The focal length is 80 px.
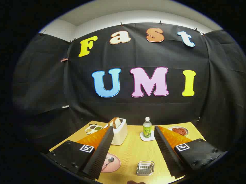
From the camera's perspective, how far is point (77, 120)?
98.4 cm

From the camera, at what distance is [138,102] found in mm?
768

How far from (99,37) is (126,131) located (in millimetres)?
1218

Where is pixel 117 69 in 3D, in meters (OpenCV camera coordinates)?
(-0.054, -0.248, 0.775)

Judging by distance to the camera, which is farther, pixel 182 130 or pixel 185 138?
pixel 182 130

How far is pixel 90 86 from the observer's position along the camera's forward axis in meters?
0.879

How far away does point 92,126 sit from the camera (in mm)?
764

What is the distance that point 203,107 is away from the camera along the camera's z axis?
1.968 feet

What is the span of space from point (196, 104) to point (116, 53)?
1.043 metres

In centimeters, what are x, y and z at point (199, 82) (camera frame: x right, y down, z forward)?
(77.1, -12.5, 58.8)

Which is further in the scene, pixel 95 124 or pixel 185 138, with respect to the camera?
pixel 95 124

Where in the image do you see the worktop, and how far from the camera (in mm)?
(132, 153), 386 mm

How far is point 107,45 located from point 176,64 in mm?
755

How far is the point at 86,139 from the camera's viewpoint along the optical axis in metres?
0.091

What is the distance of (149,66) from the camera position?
0.702 meters

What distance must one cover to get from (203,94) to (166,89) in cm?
46.3

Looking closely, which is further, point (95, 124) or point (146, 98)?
point (95, 124)

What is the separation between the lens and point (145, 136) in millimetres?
520
